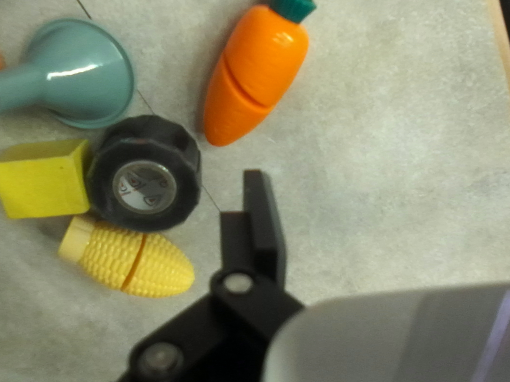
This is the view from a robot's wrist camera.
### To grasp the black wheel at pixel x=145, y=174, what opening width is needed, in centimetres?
5.3 cm.

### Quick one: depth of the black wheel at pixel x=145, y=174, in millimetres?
245 mm.

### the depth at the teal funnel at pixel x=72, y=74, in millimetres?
219 mm.

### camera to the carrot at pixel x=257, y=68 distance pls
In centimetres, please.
21.5 cm.

